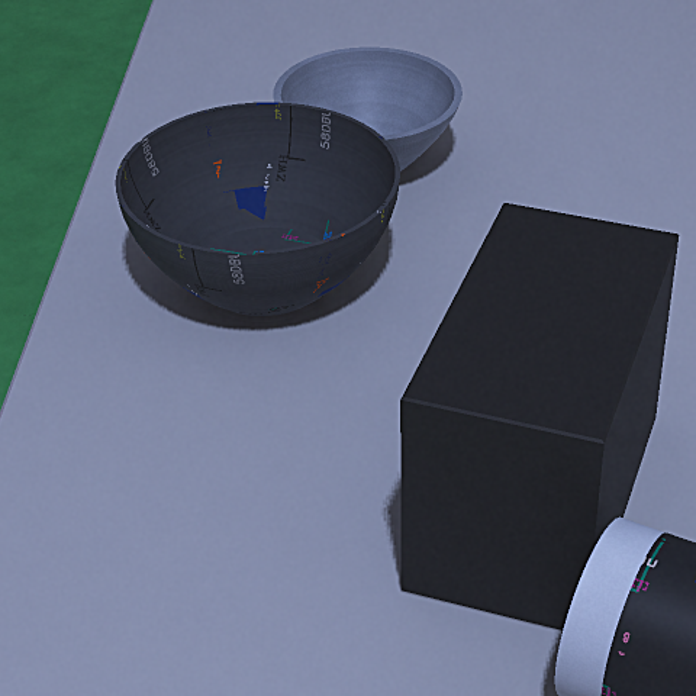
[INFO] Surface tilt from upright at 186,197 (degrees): 34°
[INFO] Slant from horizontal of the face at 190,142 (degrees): 75°
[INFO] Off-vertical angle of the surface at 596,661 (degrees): 18°
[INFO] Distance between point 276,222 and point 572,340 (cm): 22.9 cm
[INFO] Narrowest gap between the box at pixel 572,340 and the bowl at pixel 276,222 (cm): 6.1 cm
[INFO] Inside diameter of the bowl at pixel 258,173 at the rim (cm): 11.2 cm
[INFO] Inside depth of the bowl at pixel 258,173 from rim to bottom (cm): 4.7 cm
